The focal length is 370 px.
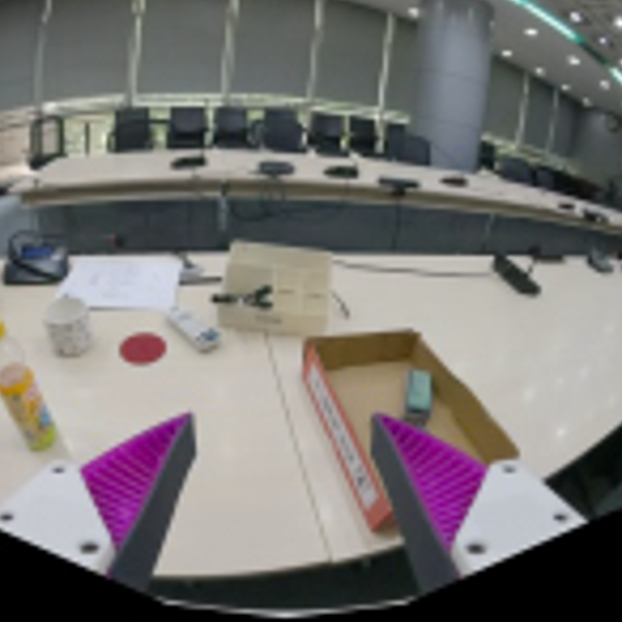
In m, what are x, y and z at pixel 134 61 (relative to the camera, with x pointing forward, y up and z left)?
(3.796, 3.368, 2.378)

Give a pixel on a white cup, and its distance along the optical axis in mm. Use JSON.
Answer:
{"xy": [70, 325], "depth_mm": 552}

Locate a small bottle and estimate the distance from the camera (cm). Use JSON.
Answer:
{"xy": [419, 389], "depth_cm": 60.0}

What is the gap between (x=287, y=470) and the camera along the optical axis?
479 millimetres

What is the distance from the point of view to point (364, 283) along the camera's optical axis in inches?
38.62

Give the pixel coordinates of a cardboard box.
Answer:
[279, 291]

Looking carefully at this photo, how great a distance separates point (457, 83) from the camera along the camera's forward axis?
3.567 metres

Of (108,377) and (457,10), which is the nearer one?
(108,377)

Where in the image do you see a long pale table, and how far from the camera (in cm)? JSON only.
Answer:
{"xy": [236, 445], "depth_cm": 50.4}

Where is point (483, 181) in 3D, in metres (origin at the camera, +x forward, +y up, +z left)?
(2.959, 1.134, -1.580)

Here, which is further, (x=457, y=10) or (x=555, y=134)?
(x=555, y=134)

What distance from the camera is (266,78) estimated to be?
4.761m

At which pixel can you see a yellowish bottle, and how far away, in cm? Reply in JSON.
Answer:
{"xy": [23, 402], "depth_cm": 35.9}

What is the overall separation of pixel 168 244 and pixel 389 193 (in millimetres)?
1407

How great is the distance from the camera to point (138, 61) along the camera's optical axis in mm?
3842

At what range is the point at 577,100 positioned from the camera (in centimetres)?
667.9

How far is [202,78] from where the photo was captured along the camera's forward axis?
438.4 cm

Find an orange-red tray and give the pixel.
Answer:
(355, 428)

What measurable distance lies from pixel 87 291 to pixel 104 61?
16.112ft

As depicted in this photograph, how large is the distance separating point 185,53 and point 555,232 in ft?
16.777

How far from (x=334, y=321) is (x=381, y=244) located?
1.720m

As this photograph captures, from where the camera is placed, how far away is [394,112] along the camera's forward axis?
5883 millimetres

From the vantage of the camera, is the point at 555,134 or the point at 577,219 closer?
the point at 577,219
